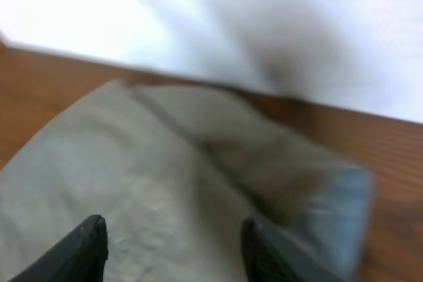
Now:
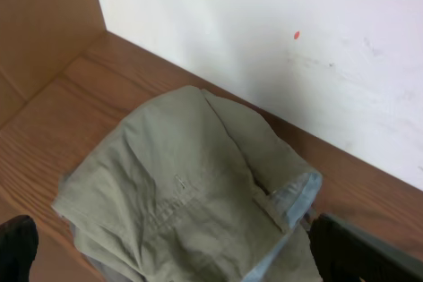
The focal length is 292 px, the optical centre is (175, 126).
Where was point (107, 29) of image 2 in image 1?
[9, 43]
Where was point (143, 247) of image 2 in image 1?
out of view
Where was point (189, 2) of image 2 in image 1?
out of view
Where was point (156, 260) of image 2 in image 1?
out of view
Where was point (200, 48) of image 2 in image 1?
[114, 26]
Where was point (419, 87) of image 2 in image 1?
out of view
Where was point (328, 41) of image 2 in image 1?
out of view
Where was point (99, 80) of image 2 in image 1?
[4, 113]
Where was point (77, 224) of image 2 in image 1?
out of view
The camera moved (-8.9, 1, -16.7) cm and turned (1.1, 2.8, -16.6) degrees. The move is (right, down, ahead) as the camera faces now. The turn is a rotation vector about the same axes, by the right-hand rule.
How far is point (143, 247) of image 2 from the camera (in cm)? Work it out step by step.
In image 1: out of view, so can't triangulate
Depth ≈ 31.7 cm
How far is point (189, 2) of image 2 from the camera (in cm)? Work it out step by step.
In image 1: out of view, so can't triangulate
Depth ≈ 41.6 cm
